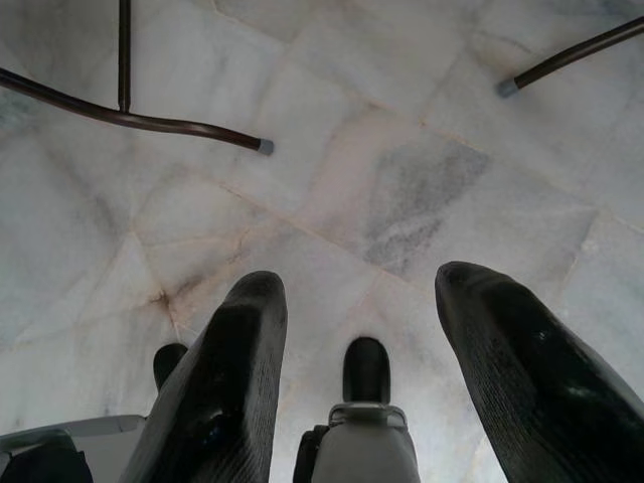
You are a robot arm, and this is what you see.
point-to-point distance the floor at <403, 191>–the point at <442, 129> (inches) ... 5.1
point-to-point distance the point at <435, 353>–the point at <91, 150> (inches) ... 28.8
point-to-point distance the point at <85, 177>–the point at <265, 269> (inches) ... 15.8
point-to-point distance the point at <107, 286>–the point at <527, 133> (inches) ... 30.4
